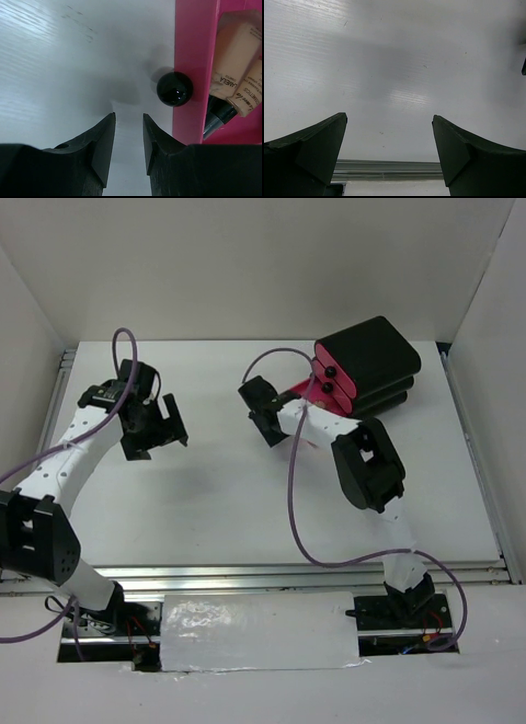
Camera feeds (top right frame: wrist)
(1) How far are the fingers' ends from the metal rail seen at <387, 166>?
Solution: Around 11.4 in, I'd say.
